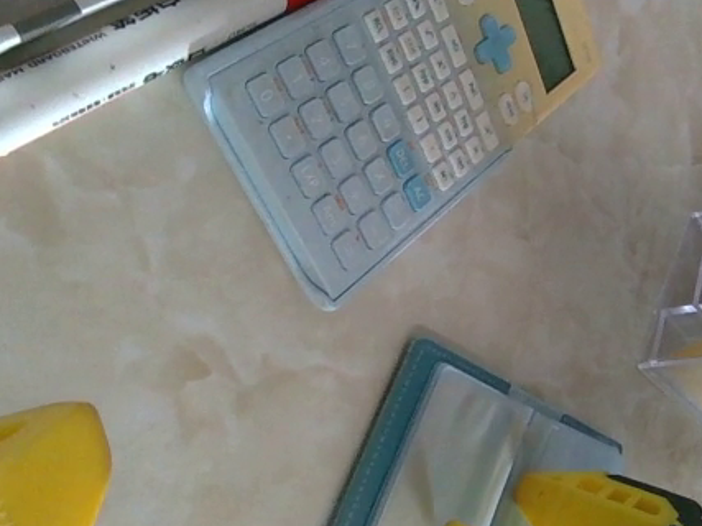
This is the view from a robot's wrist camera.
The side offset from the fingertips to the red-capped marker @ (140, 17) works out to seventy millimetres left.
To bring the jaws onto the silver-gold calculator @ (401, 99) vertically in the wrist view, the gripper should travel twelve millimetres up.
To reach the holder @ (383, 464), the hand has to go left.
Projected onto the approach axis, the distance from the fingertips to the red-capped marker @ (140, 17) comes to ninety millimetres.
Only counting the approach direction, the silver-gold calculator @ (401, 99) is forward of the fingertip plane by one hundred twenty-nine millimetres.
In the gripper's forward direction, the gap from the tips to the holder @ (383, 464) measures ninety-two millimetres.
